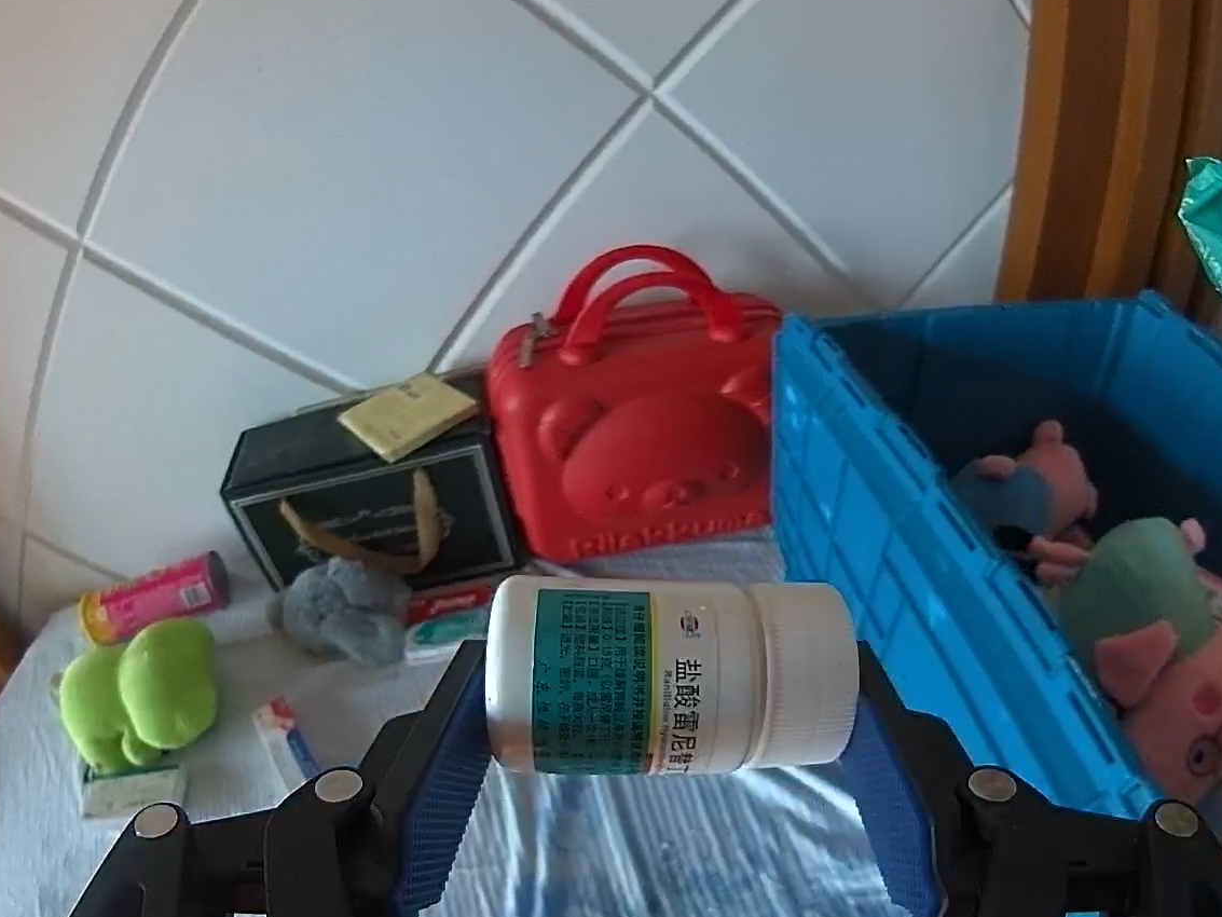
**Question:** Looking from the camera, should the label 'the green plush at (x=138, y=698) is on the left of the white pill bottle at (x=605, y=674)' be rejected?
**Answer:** no

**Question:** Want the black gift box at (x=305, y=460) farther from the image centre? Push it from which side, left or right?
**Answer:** right

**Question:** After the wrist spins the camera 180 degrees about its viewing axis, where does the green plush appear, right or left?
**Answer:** right

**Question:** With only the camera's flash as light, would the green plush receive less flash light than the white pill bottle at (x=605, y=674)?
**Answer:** yes

